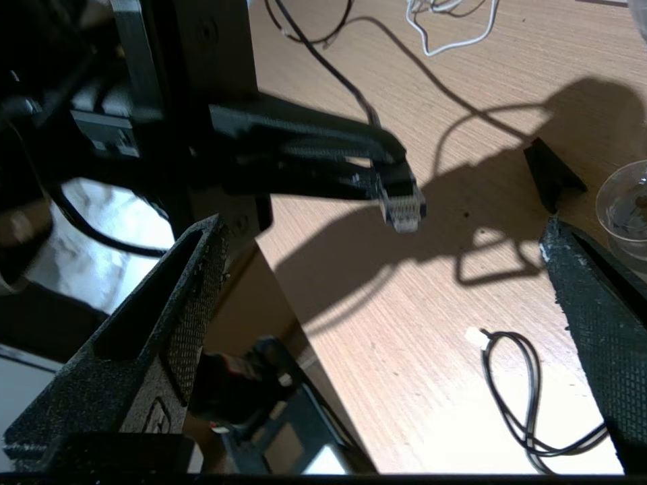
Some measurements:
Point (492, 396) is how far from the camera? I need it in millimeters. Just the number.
320

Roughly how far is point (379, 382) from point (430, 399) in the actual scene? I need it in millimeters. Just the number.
59

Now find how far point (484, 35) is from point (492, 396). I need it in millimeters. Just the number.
362

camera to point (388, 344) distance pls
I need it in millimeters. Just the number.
412

